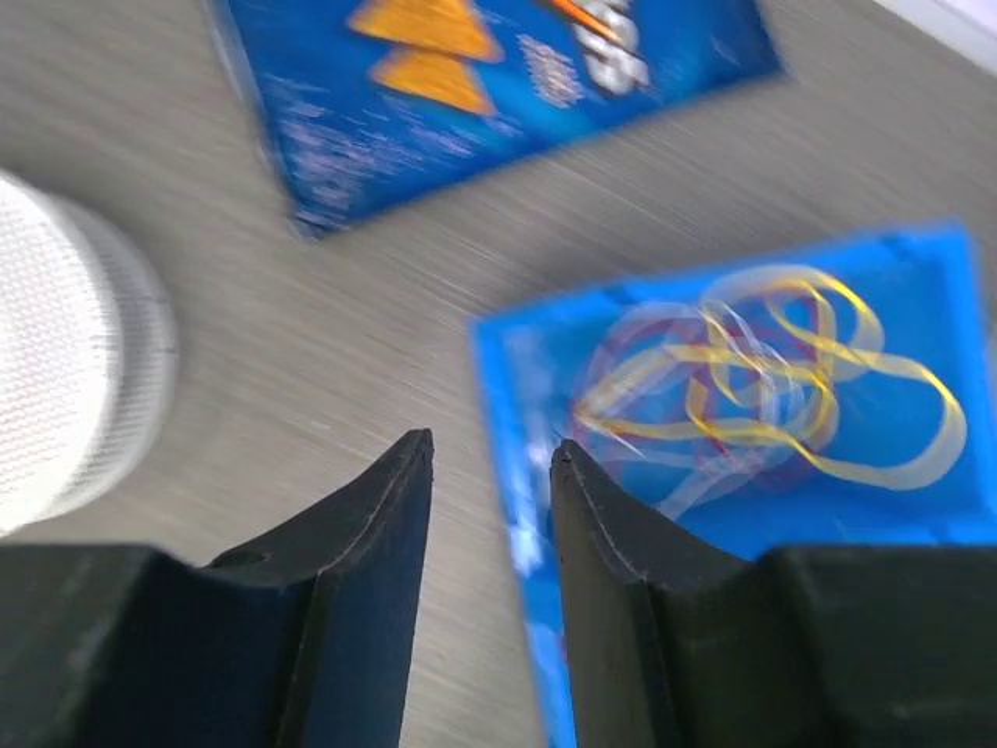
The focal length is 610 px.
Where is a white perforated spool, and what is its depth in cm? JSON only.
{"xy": [88, 346], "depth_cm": 29.5}
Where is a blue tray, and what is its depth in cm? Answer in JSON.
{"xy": [915, 276], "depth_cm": 31.0}
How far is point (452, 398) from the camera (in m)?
0.379
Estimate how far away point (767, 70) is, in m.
0.371
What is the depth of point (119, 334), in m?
0.299
